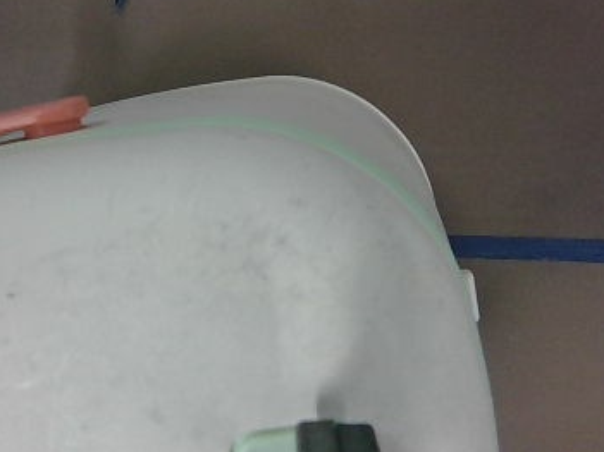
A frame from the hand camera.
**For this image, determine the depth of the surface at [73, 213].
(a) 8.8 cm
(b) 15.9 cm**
(b)

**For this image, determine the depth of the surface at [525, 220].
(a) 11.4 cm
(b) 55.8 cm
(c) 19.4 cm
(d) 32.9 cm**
(d)

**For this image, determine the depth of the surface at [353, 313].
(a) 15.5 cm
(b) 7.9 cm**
(a)

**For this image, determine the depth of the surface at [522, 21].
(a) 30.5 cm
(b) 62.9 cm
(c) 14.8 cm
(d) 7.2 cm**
(a)

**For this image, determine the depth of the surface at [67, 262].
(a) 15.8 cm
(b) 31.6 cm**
(a)

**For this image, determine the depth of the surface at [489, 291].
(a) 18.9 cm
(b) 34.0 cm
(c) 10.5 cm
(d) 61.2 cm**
(b)

